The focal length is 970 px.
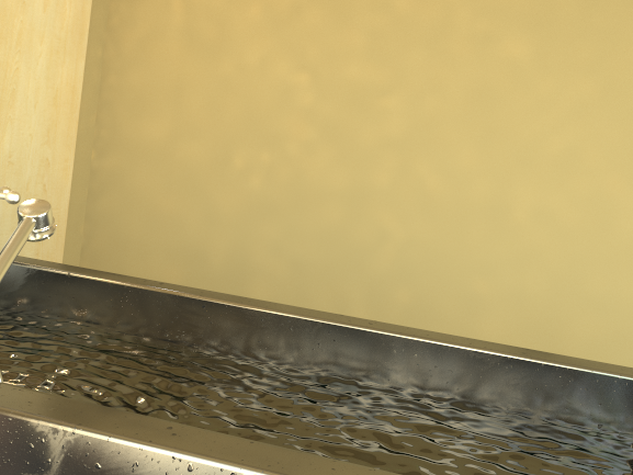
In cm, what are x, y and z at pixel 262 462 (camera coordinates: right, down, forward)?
(-6, 24, 106)

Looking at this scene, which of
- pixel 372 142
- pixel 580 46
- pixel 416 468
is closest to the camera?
pixel 416 468

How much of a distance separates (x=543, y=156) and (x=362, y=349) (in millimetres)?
2443

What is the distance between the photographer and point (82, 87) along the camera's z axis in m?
4.69

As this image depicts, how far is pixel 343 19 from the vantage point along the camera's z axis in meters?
4.45

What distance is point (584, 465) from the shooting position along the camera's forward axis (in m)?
1.62

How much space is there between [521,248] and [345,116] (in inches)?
39.2

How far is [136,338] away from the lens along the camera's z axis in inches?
84.3

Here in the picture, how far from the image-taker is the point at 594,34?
13.5 feet

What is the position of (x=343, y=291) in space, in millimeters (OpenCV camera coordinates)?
(126, 248, 4507)

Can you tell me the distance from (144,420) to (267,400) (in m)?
0.63

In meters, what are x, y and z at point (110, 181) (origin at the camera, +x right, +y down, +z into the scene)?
(-1.03, -0.28, 4.84)

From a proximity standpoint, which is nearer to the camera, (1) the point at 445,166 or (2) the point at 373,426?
(2) the point at 373,426

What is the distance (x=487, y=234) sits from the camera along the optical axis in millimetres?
4297

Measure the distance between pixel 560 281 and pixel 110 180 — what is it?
2.23 m

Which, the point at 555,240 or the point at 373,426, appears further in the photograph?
the point at 555,240

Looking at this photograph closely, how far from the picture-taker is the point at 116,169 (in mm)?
4832

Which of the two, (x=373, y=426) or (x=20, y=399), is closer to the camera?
(x=20, y=399)

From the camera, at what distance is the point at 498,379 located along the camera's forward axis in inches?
75.8

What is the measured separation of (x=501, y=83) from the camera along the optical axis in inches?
167

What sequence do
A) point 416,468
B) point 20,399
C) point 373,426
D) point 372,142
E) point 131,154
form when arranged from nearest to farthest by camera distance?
point 20,399, point 416,468, point 373,426, point 372,142, point 131,154

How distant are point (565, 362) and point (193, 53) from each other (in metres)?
3.19

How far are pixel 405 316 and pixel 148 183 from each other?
142 centimetres
